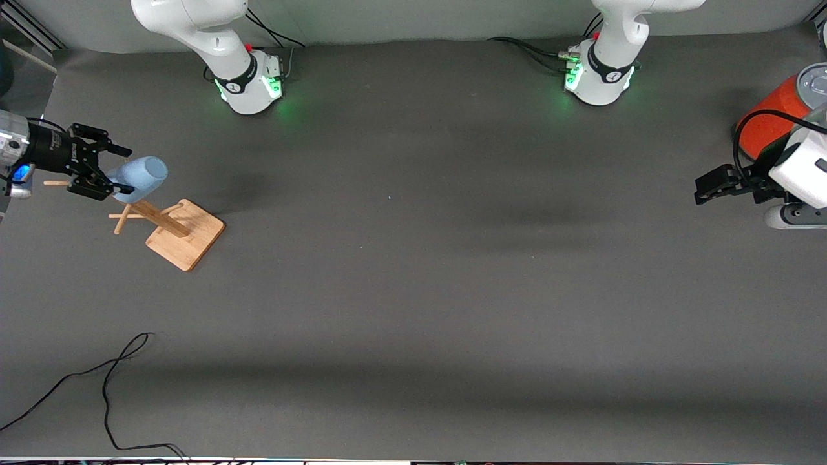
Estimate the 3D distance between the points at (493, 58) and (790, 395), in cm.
113.4
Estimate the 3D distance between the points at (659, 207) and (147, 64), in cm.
159.3
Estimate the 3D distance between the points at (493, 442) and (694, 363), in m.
0.50
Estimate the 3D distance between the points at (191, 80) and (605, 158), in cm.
126.7
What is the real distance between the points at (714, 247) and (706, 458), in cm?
49.2
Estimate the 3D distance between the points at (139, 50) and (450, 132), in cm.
106.4
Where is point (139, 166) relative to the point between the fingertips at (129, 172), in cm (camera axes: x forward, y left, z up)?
-3.3, -4.1, 0.8
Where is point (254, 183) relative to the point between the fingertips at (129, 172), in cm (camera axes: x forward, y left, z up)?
33.5, -12.7, 1.7
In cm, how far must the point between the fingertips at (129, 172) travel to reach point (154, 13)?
36.8
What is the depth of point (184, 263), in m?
1.09
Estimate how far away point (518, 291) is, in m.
1.05
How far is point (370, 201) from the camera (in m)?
1.15
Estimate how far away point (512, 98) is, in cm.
124.7
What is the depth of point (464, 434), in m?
0.94
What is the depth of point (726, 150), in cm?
116.0
